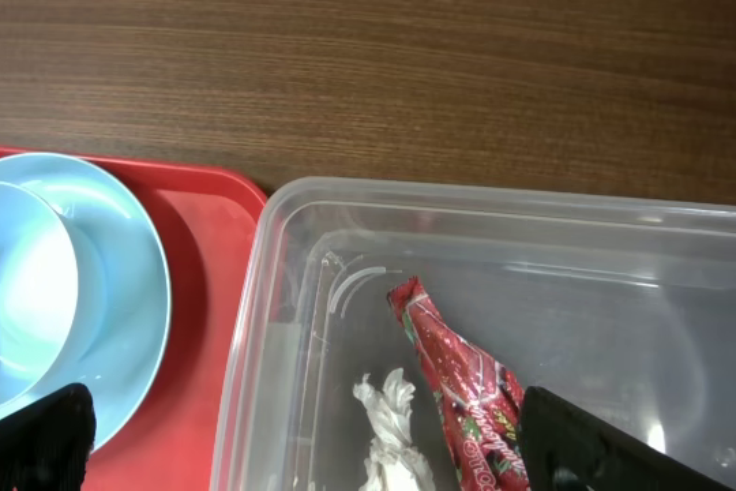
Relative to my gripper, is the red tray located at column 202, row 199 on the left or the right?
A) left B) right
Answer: A) left
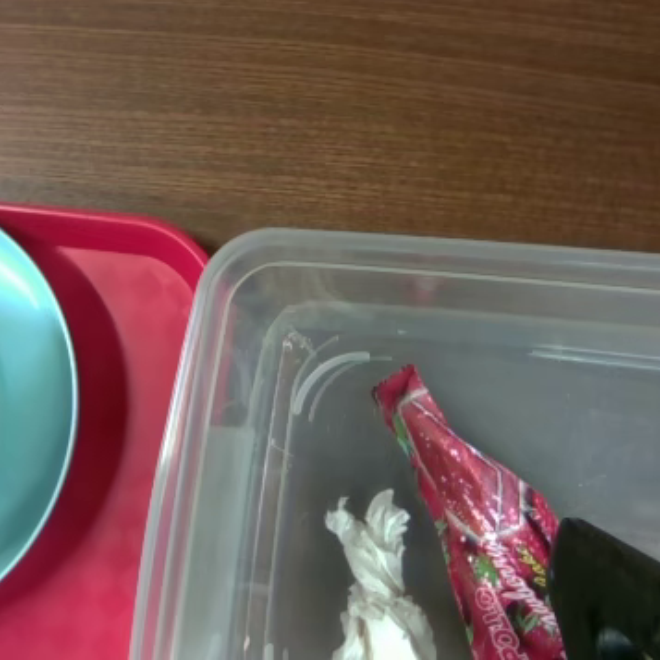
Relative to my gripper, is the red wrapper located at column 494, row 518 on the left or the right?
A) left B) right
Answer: B) right
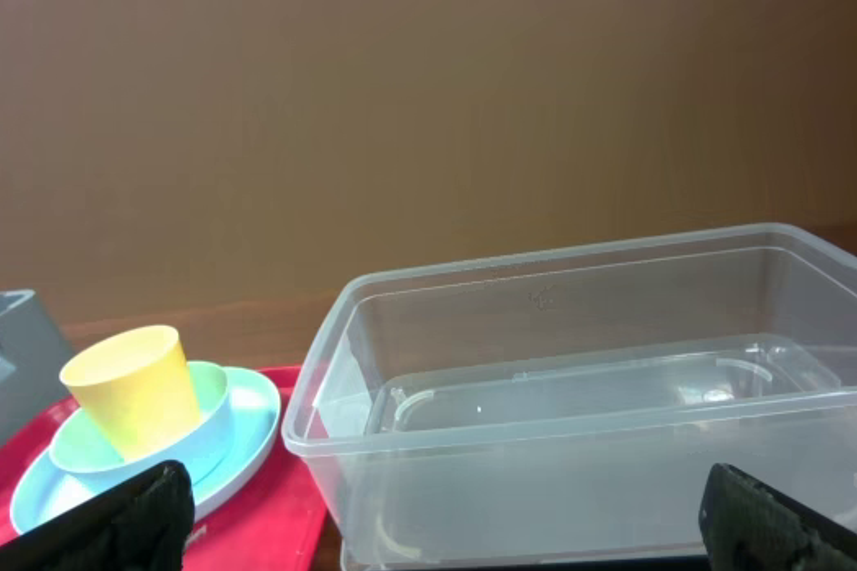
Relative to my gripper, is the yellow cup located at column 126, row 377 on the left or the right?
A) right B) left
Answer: B) left
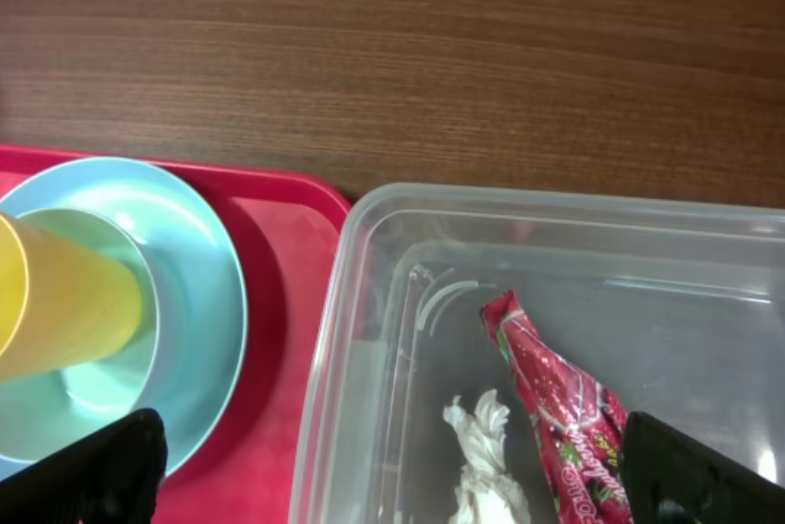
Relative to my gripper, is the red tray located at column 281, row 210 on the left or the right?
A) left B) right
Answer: A) left
